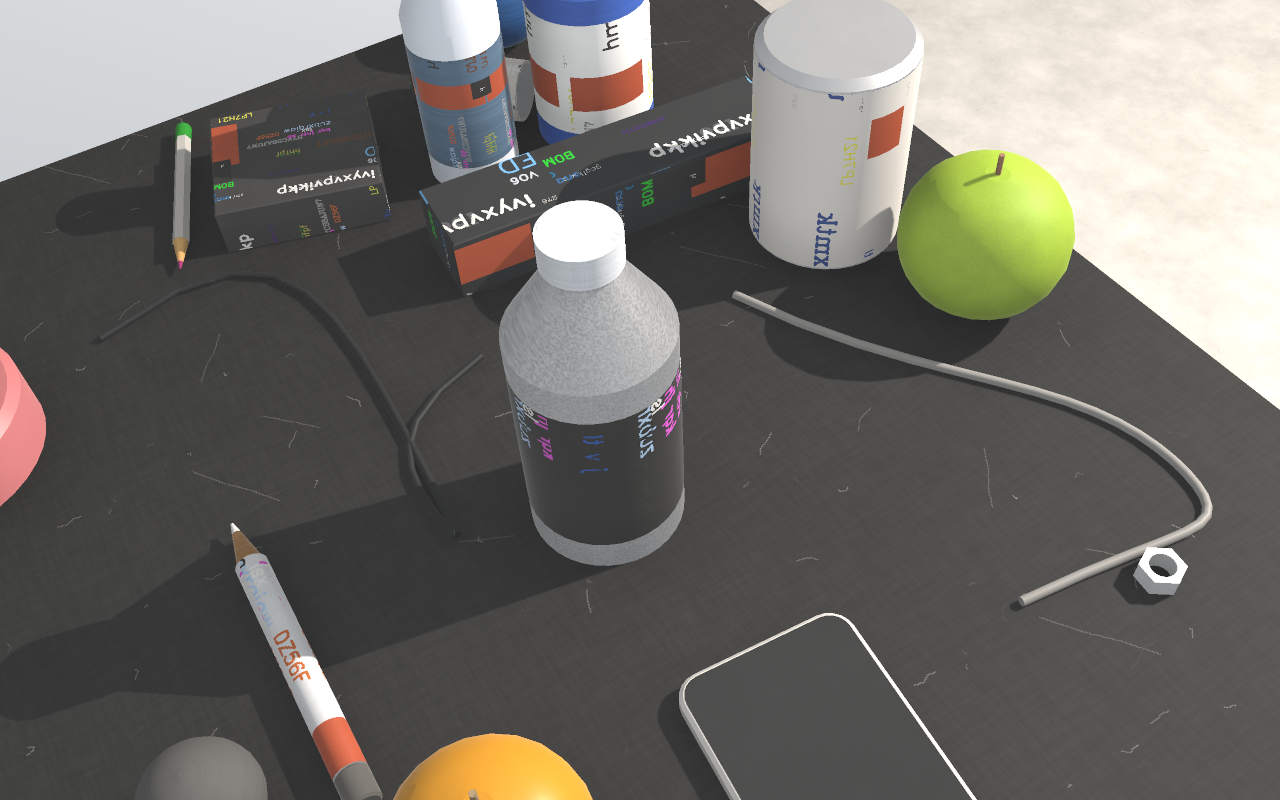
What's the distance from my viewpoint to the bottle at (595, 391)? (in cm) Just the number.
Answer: 42.2
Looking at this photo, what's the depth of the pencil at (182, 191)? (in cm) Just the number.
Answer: 65.5
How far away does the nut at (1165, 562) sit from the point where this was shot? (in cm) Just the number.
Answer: 48.8
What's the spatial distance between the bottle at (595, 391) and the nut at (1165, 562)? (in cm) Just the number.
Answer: 23.9
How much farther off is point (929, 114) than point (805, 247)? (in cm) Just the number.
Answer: 108.1
